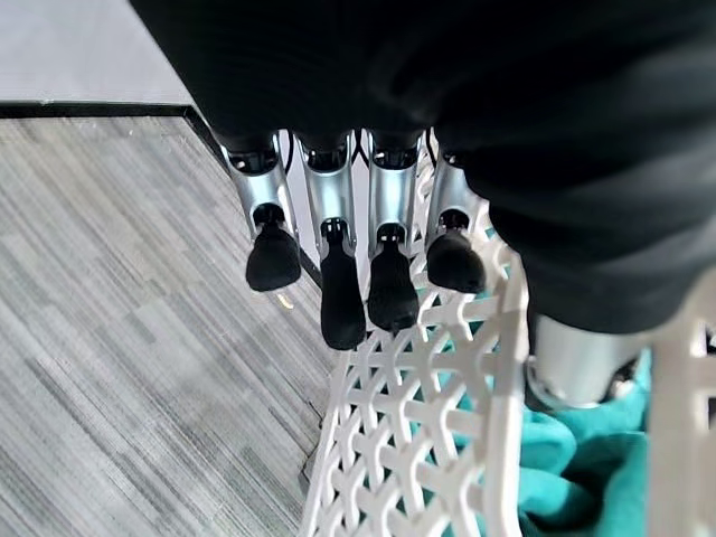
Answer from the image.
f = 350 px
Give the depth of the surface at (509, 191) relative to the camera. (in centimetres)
6.8 centimetres.

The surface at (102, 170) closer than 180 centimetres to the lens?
Yes.

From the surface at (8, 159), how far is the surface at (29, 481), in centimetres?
63.7 centimetres.

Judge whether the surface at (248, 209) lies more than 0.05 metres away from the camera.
Yes.

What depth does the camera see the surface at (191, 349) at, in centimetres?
81.9 centimetres.

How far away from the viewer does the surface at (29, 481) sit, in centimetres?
53.9 centimetres.

